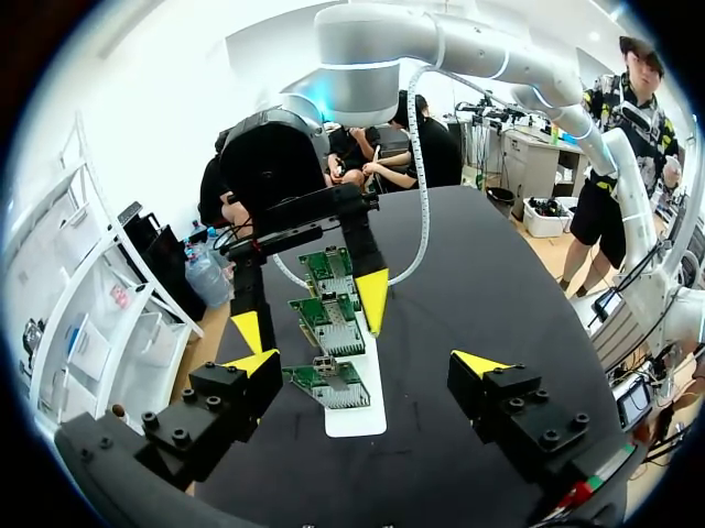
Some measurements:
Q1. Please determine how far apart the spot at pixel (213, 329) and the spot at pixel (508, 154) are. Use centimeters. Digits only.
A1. 276.2

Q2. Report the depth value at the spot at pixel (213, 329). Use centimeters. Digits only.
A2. 138.2

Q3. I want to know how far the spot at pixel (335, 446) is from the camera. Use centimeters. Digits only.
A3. 23.5

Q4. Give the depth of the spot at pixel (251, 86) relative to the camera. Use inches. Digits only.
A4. 74.3

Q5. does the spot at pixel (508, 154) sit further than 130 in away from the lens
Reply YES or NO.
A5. NO

